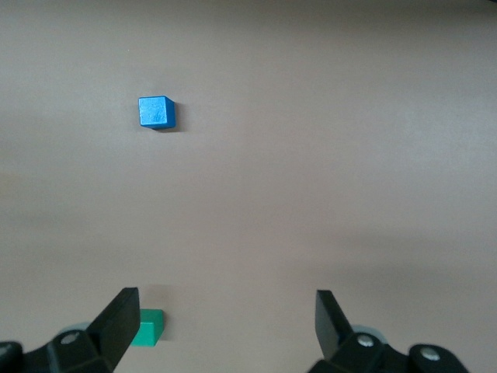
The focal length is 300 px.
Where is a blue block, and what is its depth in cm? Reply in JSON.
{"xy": [156, 109], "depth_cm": 52.0}
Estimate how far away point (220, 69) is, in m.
0.56
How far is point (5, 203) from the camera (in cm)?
59.9
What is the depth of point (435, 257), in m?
0.57
